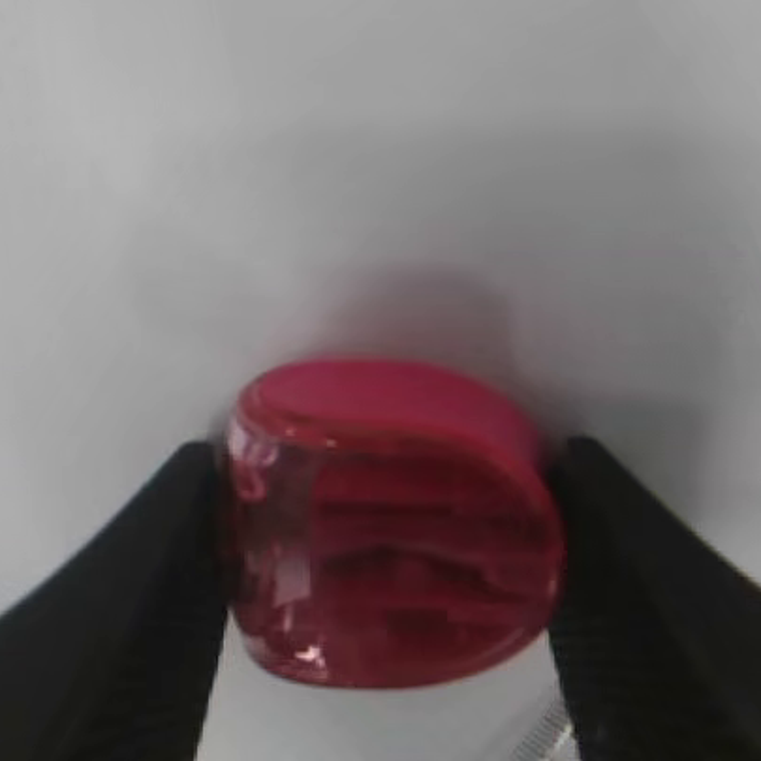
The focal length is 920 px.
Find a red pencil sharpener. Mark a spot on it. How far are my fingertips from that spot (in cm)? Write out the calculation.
Where the fingertips would meet: pixel (382, 467), depth ≈ 12.1 cm
Red pencil sharpener: pixel (397, 530), depth ≈ 10.2 cm
Ahead = object depth - fingertip depth = 10.2 - 12.1 = -1.9 cm
Right of the fingertips ≈ 0.2 cm
Down from the fingertips ≈ 0.3 cm
Total distance = √(ahead² + right² + down²) = √((-1.9)² + 0.2² + 0.3²) = 1.9 cm
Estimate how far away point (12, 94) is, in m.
0.108
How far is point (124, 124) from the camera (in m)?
0.109
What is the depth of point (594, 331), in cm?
11.5
